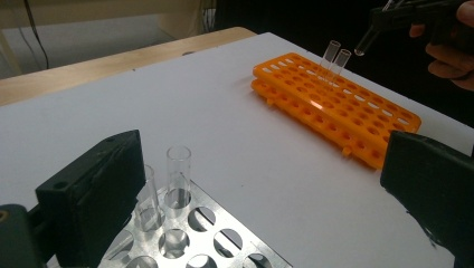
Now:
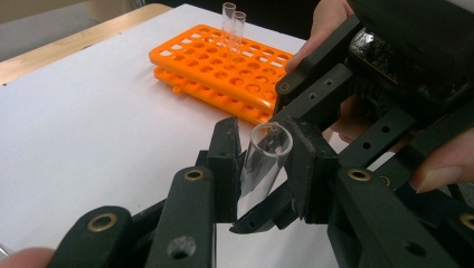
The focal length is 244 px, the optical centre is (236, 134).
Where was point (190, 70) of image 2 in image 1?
[289, 88]
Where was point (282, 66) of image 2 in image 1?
[365, 102]
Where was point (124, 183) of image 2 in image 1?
[229, 165]
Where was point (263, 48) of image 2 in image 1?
[347, 83]
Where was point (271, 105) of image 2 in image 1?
[358, 129]
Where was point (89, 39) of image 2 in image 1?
[189, 47]
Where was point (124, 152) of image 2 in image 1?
[227, 141]
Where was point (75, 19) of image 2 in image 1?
[146, 26]
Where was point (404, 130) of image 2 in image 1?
out of view
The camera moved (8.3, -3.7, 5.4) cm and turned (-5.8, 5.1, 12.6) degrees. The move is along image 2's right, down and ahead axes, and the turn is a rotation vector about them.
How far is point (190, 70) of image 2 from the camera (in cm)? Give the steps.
Match in image 1: (289, 88)
Lens distortion: small
Corrected for the turn = (289, 88) rotated by (5.8, -5.1, -12.6) degrees = (254, 54)
Parallax in x = 254 − 190 = 64 px
Pixels from centre = 254 − 236 = 18 px
Depth = (focal length × move right − pixels from centre × move ahead) / parallax = (244 × 8.3 − 18 × 5.4) / 64 = (2025.2 − 97.2) / 64 = 1928 / 64 = 30.1 cm
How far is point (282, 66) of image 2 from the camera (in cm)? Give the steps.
Match in image 1: (365, 102)
Lens distortion: small
Corrected for the turn = (365, 102) rotated by (5.8, -5.1, -12.6) degrees = (329, 54)
Parallax in x = 329 − 282 = 47 px
Pixels from centre = 329 − 236 = 93 px
Depth = (focal length × move right − pixels from centre × move ahead) / parallax = (244 × 8.3 − 93 × 5.4) / 47 = (2025.2 − 502.2) / 47 = 1523 / 47 = 32.4 cm
